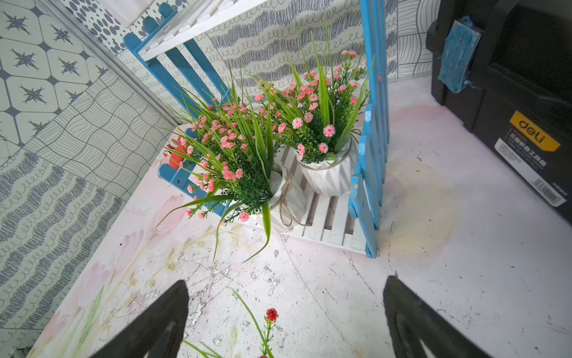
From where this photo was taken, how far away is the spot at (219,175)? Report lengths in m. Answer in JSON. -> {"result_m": 0.248}
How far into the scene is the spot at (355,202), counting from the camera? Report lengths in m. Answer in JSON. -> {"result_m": 0.160}
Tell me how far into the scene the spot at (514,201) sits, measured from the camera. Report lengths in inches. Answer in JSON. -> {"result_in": 9.5}
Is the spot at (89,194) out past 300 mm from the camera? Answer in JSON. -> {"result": true}
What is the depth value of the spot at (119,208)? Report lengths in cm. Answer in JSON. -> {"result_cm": 66.8}
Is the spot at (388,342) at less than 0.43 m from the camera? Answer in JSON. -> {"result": true}
